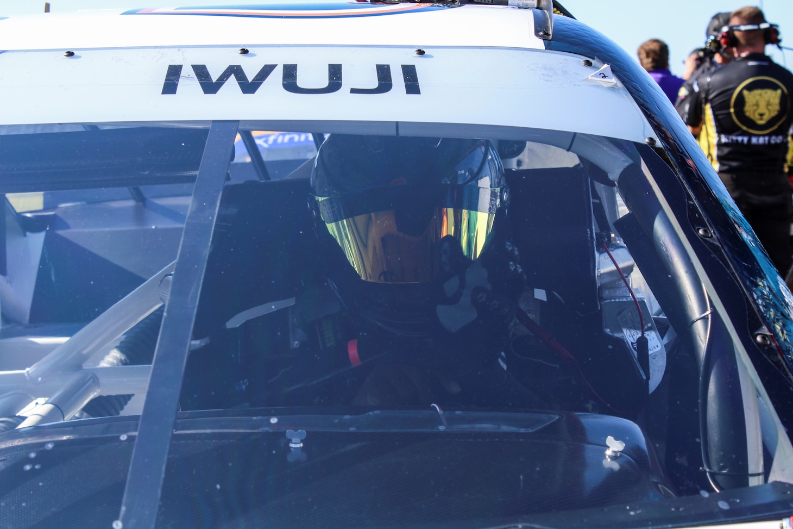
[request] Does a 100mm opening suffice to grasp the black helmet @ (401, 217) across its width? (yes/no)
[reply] no
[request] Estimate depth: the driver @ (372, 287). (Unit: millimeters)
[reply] The camera is 1224mm from the driver @ (372, 287).
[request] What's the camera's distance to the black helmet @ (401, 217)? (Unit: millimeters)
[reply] 1190mm from the camera.
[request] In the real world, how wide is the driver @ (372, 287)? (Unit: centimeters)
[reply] 49.9cm wide.
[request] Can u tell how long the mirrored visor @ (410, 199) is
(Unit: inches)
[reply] Approximately 10.1in.
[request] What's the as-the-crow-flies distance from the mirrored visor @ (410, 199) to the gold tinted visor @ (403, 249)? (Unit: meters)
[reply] Roughly 0.067m in a straight line.
